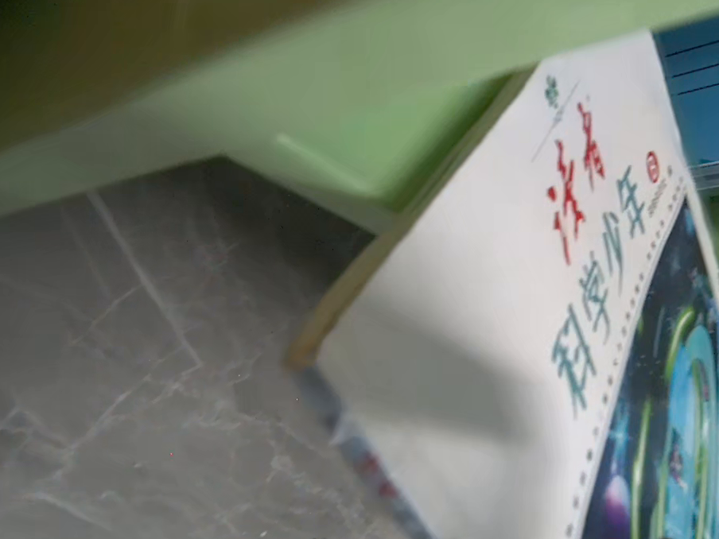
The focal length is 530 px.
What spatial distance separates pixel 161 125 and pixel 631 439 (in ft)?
0.429

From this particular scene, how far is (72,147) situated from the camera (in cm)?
7.5

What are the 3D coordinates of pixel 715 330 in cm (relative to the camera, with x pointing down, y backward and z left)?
(2.5, -20.4, -15.5)

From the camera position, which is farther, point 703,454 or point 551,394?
point 703,454

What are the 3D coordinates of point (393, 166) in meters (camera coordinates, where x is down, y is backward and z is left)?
(-0.015, -0.087, -0.006)

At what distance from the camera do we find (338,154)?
0.078m

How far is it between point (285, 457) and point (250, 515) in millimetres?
23

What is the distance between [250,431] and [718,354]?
194 mm

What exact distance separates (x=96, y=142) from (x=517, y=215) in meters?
0.070

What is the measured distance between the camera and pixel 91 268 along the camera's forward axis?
7.21 inches

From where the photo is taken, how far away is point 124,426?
0.185m

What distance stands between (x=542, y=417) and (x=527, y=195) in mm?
46

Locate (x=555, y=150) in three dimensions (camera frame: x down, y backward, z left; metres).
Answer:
(-0.027, -0.121, -0.047)

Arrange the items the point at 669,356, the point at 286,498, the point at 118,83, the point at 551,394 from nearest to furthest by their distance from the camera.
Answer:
the point at 118,83 → the point at 551,394 → the point at 669,356 → the point at 286,498

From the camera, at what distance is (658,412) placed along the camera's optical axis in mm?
151

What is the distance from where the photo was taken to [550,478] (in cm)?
10.6

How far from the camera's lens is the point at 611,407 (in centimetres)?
13.0

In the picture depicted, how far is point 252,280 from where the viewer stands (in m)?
0.222

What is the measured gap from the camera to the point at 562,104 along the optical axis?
0.410 ft

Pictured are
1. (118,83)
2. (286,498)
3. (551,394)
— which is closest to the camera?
(118,83)

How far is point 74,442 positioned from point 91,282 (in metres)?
0.042

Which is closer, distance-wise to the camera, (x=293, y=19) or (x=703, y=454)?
(x=293, y=19)

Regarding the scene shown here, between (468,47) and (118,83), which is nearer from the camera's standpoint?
(468,47)
